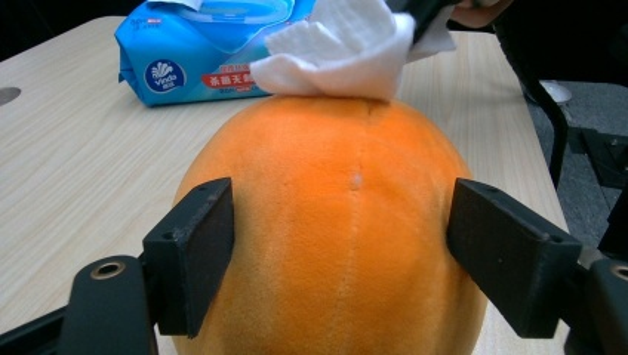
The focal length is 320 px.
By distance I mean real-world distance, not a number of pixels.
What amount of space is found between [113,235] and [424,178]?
0.628 feet

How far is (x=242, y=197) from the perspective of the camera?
0.308 ft

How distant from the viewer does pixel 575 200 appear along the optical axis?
1022 millimetres

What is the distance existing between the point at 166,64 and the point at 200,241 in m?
0.250

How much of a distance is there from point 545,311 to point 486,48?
37.2 cm

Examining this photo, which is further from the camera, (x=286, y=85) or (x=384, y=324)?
(x=286, y=85)

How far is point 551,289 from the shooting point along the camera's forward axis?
2.54 inches

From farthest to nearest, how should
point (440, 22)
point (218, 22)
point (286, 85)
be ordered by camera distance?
point (218, 22), point (440, 22), point (286, 85)

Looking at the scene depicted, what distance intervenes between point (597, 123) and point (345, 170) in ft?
5.433

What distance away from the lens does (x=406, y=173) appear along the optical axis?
92 mm

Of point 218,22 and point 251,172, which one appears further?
point 218,22

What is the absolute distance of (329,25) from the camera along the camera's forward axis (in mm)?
102

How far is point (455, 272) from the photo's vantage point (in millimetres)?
90

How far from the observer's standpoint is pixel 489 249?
7.7 centimetres

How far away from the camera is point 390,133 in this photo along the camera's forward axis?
9.8cm

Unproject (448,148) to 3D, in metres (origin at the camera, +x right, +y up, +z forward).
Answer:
(0.048, 0.011, 0.116)

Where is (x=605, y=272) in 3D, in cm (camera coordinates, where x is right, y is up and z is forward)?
(5.5, -1.8, 6.0)
